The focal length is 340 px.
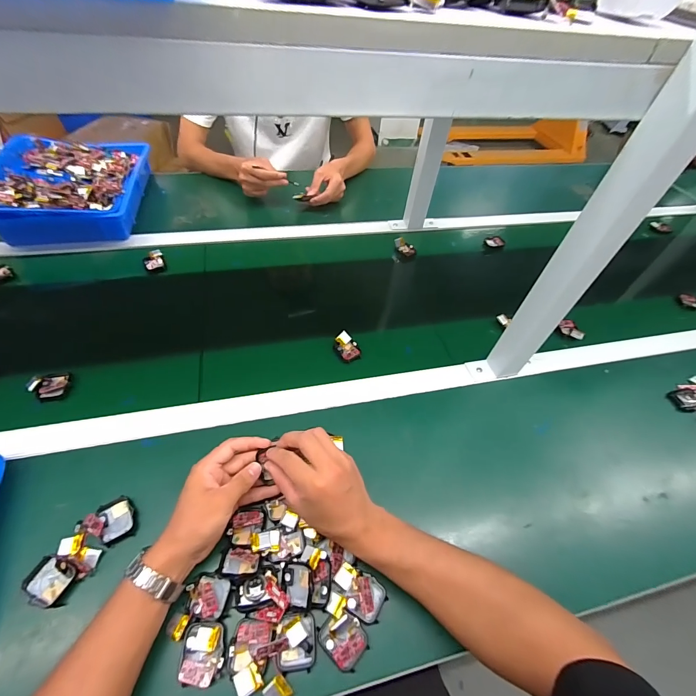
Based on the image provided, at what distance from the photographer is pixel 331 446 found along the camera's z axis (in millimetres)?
369

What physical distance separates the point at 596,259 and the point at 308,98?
35.2 cm

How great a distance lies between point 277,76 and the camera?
22.7 cm

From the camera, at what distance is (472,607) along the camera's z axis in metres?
0.313

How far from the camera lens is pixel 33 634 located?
1.075 ft

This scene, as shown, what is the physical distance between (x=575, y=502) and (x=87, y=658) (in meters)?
0.537

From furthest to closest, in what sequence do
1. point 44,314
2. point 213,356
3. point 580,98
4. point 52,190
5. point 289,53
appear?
point 44,314 → point 52,190 → point 213,356 → point 580,98 → point 289,53

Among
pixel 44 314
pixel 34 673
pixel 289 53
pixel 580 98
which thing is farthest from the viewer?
pixel 44 314

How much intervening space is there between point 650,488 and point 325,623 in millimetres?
448

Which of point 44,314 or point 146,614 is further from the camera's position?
point 44,314

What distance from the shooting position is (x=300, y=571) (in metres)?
0.366

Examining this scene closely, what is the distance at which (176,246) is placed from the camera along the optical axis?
0.696 meters

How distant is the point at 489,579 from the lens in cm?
32.5

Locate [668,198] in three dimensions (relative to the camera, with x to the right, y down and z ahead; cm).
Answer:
(110.8, -51.5, 118.4)

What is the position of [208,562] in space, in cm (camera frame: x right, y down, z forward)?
(-15.0, 23.1, 37.0)

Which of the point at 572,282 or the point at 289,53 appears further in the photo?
the point at 572,282

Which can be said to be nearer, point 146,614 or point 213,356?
point 146,614

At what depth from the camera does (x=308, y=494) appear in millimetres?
336

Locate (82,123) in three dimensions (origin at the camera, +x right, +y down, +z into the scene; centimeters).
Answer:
(-141.8, -120.2, 183.2)

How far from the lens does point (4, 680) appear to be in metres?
0.314

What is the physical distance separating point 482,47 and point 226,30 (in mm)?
174

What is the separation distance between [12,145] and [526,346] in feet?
3.521

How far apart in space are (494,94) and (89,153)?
0.900 m
